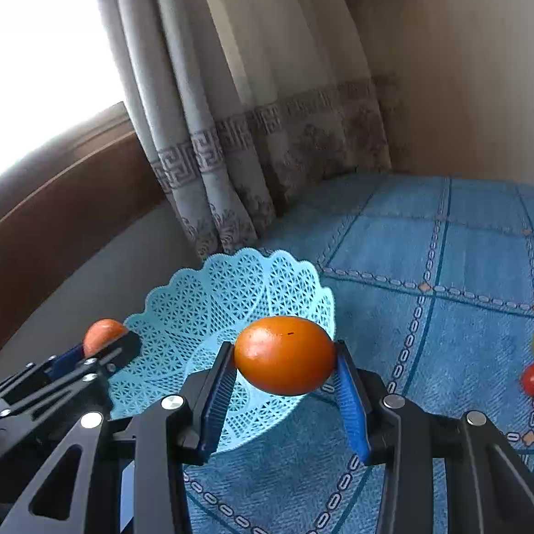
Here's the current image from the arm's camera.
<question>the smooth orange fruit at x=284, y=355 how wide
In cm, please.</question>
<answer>4.1</answer>
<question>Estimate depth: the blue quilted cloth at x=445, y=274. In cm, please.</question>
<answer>25.8</answer>
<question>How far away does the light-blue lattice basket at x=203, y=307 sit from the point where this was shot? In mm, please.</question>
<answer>303</answer>
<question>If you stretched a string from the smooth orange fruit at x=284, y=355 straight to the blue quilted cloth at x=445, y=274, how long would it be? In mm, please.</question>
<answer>231</answer>
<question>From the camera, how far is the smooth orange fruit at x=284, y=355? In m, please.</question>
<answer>0.101</answer>
